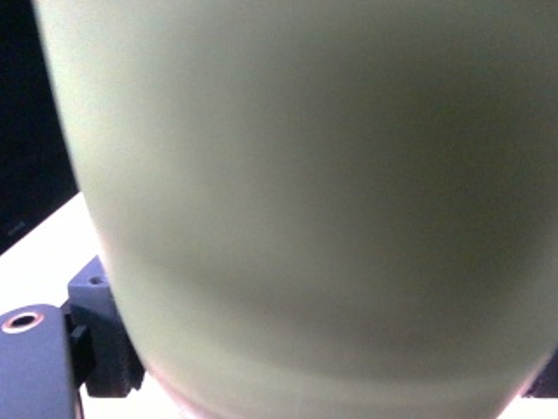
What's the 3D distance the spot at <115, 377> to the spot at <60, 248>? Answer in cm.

approximately 46.6 cm

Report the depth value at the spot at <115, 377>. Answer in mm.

approximately 77 mm

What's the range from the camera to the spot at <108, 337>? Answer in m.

approximately 0.074 m

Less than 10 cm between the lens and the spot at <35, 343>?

yes

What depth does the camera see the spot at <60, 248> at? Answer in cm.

approximately 47.5 cm

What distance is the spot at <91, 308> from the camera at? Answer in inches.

approximately 2.8 in

